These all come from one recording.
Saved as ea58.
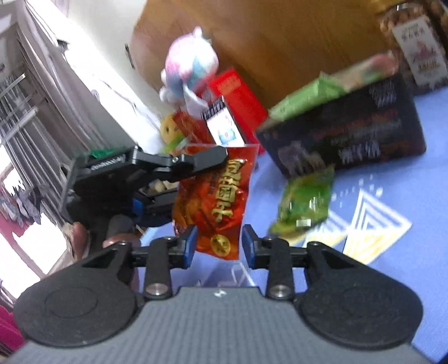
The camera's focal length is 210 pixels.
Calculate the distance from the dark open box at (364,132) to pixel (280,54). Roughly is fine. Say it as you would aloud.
Thirty-one centimetres
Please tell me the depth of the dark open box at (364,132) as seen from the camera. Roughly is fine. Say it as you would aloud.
Sixteen centimetres
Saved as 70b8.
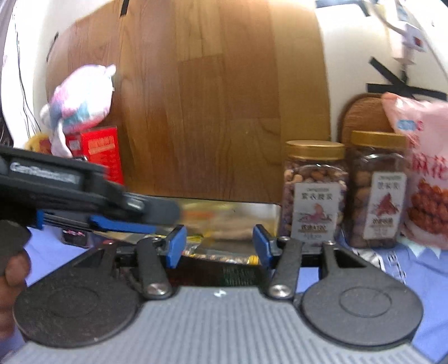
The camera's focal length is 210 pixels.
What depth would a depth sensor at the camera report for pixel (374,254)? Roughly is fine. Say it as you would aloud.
Twenty-one centimetres
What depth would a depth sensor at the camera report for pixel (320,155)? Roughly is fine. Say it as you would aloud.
Twenty-five centimetres
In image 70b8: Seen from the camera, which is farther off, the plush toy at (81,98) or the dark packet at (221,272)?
The plush toy
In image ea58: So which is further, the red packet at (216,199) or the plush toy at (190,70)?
The plush toy
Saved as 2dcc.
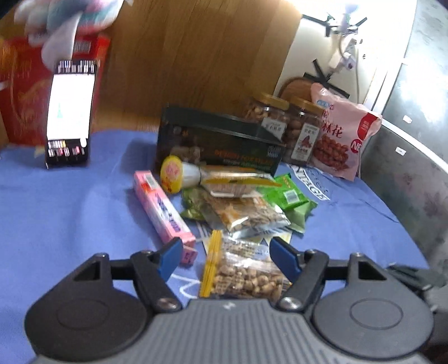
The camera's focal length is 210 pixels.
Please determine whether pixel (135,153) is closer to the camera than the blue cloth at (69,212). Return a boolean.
False
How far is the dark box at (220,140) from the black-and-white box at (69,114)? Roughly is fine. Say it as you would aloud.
Twenty-two centimetres
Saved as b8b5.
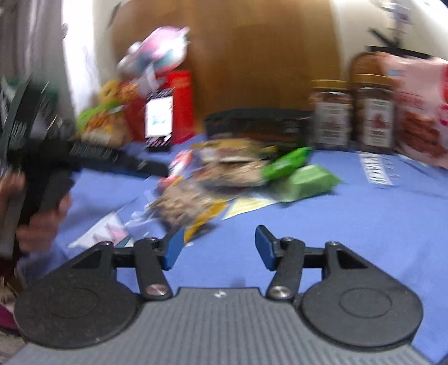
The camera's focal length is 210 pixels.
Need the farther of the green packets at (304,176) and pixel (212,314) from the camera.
The green packets at (304,176)
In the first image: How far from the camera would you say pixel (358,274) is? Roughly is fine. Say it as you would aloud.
Five centimetres
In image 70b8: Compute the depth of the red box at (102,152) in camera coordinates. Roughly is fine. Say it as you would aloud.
Thirty-six centimetres
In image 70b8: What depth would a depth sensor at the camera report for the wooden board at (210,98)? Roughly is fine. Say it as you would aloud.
Thirty-five centimetres
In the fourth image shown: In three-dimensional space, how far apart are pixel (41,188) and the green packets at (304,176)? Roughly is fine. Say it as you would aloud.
Thirty-one centimetres
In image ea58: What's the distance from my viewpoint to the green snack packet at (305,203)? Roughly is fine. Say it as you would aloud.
Twenty centimetres
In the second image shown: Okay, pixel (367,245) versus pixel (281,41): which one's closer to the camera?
Pixel (367,245)
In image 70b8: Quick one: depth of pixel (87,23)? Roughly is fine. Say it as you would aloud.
Thirty-six centimetres
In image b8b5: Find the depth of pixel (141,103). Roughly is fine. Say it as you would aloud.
Fifty-three centimetres
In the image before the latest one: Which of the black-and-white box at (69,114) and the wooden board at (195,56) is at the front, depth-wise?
The black-and-white box
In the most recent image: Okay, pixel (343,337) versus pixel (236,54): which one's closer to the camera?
Pixel (343,337)
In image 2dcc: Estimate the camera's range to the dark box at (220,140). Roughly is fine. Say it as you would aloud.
Twenty-six centimetres
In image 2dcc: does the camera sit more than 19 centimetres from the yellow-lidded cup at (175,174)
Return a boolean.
True
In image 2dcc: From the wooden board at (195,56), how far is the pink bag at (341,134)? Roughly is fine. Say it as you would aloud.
Forty-two centimetres
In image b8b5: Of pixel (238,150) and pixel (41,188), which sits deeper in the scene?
Pixel (238,150)
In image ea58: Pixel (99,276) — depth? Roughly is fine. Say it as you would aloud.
Five centimetres
